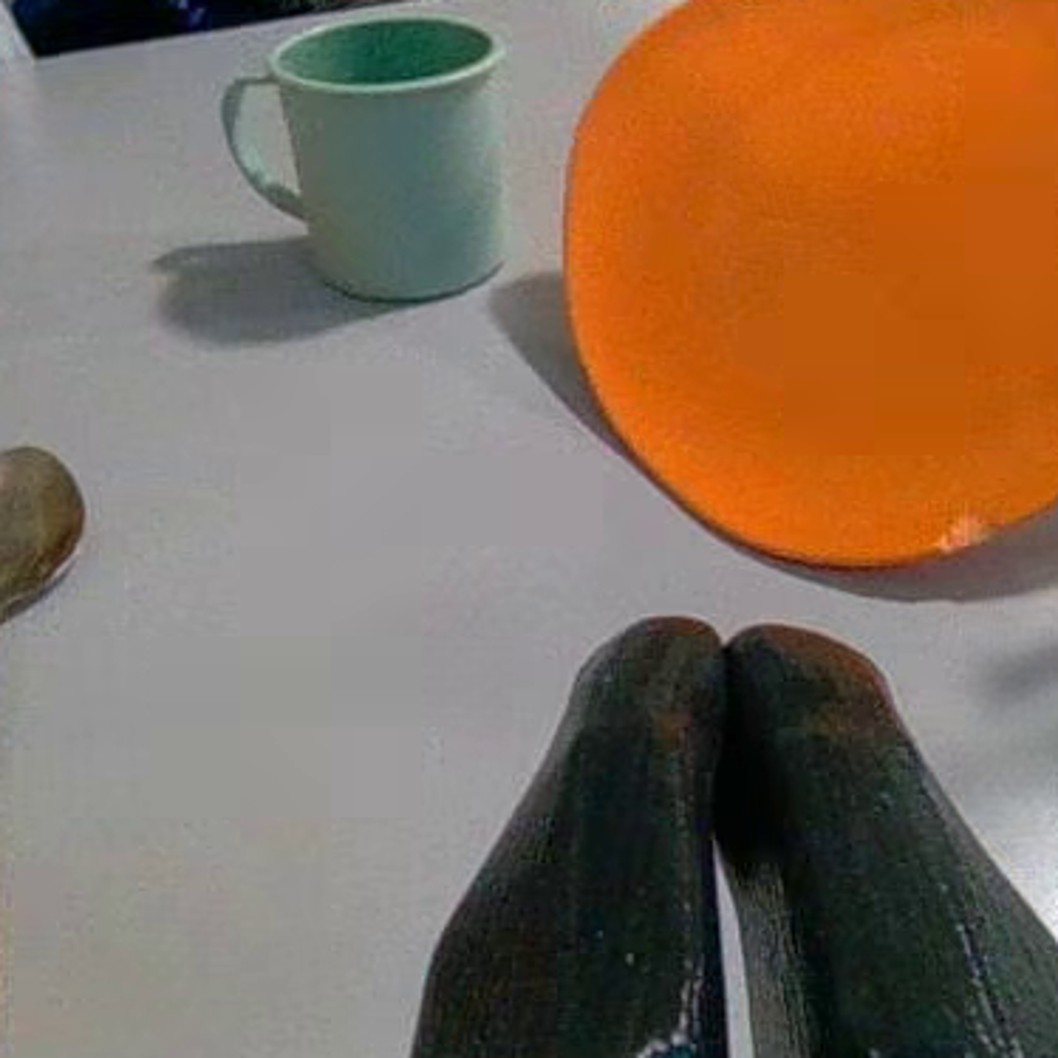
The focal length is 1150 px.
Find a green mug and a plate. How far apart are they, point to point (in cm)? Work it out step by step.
Green mug: pixel (386, 97), depth: about 38.2 cm
Plate: pixel (895, 272), depth: about 35.3 cm
Gap in the image plane: about 17.6 cm
Depth gap = 38.2 - 35.3 = 2.9 cm
Total distance = sqrt(gap in the image plane^2 + depth gap^2) = sqrt(17.6^2 + 2.9^2) = 17.8 cm
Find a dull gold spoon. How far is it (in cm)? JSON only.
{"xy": [9, 527], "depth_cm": 31.6}
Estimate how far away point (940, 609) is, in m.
0.30
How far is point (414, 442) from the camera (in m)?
0.36
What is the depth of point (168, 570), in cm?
32.0
